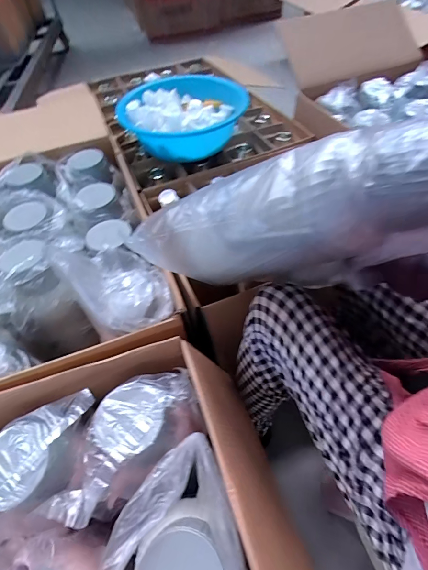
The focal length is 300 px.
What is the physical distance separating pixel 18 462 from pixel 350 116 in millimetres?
1116

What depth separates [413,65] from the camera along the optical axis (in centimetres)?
98.3

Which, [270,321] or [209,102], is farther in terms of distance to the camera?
[209,102]

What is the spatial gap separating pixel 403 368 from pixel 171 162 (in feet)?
2.618

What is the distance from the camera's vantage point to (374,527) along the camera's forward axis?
1.156ft

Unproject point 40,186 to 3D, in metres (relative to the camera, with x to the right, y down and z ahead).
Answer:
(-0.508, -0.288, 0.873)

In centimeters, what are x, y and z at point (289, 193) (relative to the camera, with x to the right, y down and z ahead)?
(8.5, -10.3, 33.5)

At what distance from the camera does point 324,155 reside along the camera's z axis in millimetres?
320

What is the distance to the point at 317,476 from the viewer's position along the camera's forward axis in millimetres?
696

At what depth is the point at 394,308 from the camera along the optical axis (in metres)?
0.478

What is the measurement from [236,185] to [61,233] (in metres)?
0.489

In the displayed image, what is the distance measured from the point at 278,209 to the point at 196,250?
14.1cm

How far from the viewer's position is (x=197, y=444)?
398 mm

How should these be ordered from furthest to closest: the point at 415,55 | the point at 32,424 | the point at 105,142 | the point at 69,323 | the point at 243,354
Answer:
the point at 415,55, the point at 105,142, the point at 69,323, the point at 243,354, the point at 32,424

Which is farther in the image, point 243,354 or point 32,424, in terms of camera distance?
point 243,354

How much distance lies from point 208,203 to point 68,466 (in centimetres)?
43.3

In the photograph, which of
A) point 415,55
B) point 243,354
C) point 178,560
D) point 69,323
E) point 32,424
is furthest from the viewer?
point 415,55

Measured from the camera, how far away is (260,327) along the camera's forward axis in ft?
1.511

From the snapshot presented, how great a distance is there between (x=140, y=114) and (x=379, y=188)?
0.817 meters

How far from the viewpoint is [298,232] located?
346 millimetres

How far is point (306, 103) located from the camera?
950 millimetres

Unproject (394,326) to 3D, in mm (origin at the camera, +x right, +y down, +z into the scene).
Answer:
(293, 67, 483)

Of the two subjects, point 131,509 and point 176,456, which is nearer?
point 131,509
